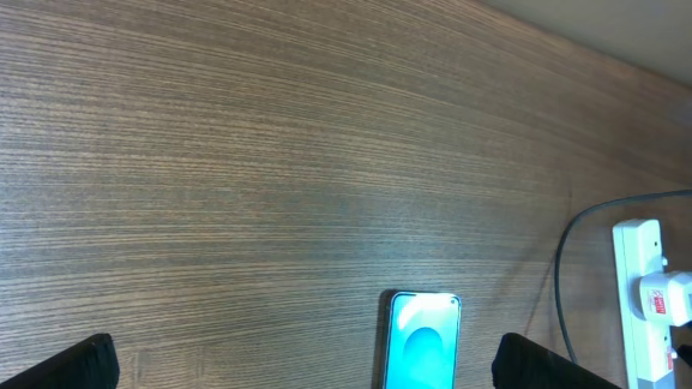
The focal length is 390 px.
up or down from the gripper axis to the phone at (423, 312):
Down
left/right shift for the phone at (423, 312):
Right by 9 centimetres
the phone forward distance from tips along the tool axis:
17 centimetres
